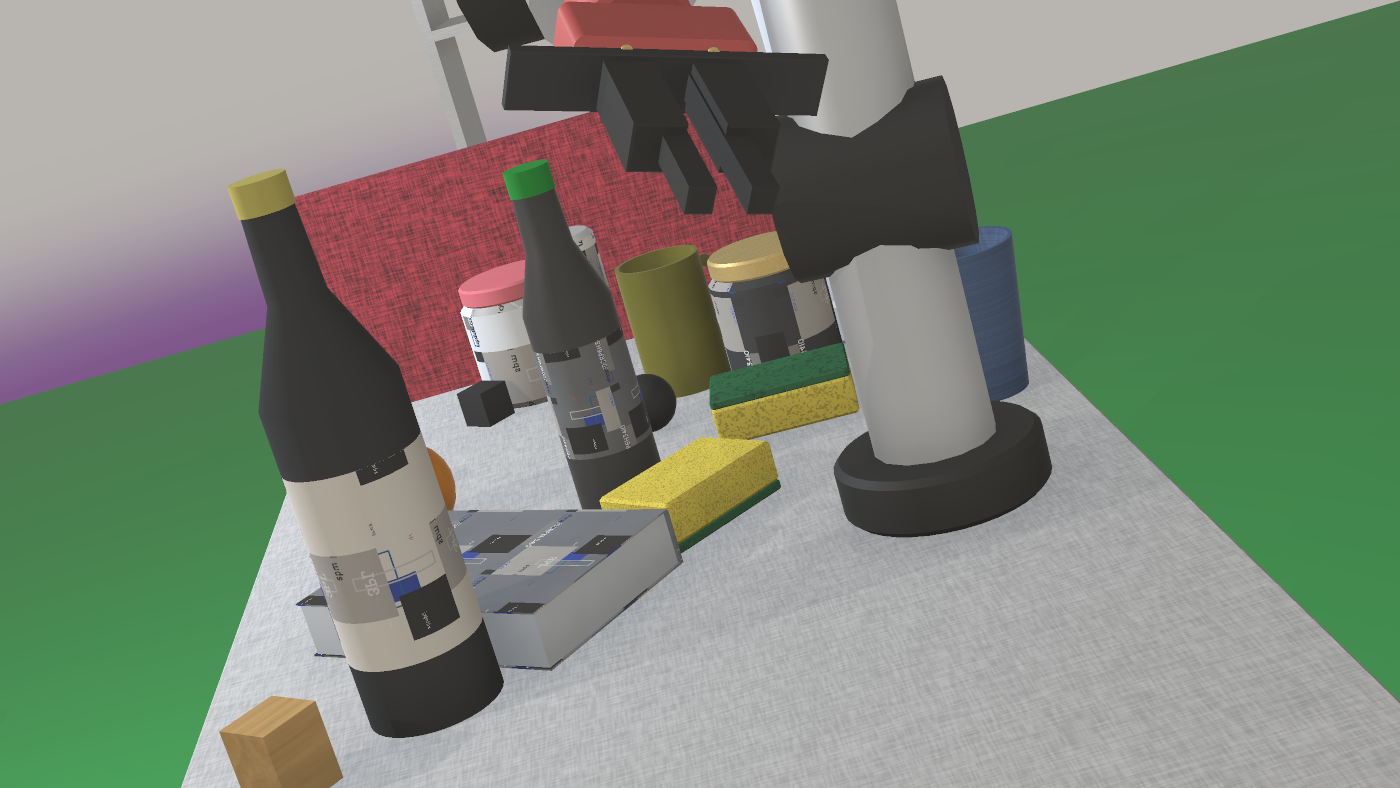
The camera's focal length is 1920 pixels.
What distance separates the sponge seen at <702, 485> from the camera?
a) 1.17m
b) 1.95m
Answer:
a) 1.17m
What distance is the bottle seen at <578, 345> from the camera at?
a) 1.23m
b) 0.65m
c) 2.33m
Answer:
a) 1.23m
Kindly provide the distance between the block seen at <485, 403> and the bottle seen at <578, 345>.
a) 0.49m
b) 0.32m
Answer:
b) 0.32m
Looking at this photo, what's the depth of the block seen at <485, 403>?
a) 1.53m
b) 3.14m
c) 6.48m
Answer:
a) 1.53m
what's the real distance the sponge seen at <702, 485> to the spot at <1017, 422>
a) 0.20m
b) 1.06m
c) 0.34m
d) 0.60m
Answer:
a) 0.20m
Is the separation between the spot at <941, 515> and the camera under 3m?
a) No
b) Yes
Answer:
b) Yes
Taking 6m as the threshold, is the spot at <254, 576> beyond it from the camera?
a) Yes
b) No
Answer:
b) No
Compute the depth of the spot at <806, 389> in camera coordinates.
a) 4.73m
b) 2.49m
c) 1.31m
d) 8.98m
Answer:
c) 1.31m
